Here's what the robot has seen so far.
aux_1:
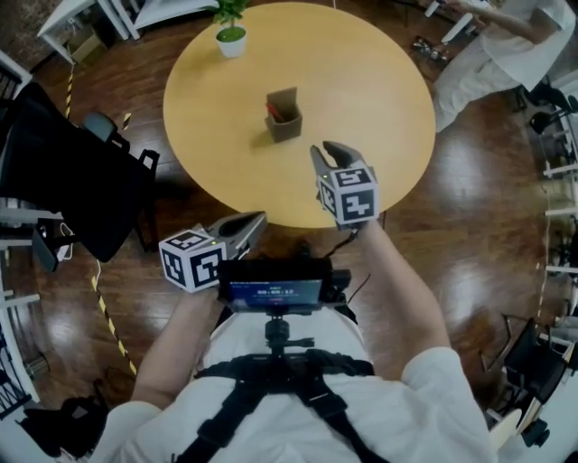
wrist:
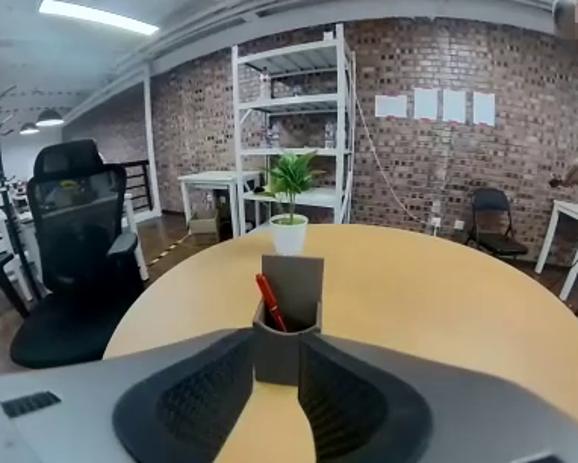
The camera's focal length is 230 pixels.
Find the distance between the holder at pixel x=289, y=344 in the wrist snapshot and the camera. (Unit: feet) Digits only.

0.8

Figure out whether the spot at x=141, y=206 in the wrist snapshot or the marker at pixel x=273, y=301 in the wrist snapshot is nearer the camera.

marker at pixel x=273, y=301 in the wrist snapshot

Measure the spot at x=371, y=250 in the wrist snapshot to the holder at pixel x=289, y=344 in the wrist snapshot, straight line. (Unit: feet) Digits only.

1.5

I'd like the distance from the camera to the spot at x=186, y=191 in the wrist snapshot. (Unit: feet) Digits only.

8.3

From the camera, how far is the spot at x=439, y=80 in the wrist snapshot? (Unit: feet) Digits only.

5.2

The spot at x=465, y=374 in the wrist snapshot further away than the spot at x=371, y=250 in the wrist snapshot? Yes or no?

no

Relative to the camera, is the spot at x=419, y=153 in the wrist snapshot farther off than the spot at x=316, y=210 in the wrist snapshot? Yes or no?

no

